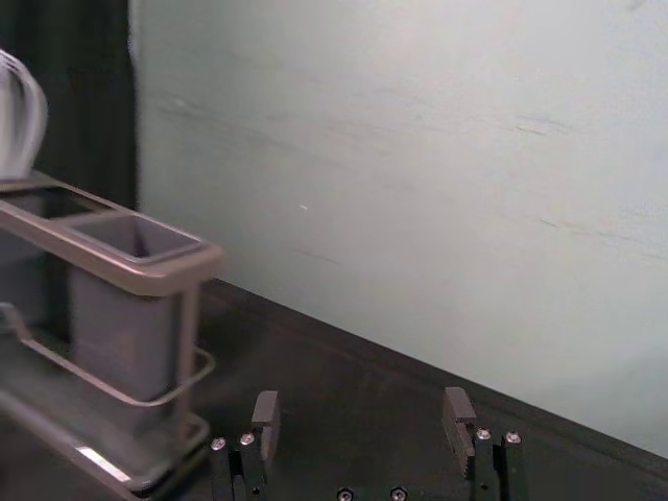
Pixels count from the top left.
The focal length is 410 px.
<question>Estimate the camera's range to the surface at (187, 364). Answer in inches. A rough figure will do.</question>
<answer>10 in</answer>
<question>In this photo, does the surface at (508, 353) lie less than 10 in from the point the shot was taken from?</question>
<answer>no</answer>
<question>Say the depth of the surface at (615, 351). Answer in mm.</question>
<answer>655 mm</answer>
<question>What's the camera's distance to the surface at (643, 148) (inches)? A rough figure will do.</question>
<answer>23 in</answer>
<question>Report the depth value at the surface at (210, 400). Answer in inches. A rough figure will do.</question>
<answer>14 in</answer>
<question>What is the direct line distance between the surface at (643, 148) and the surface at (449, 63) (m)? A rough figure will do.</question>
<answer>0.30 m</answer>
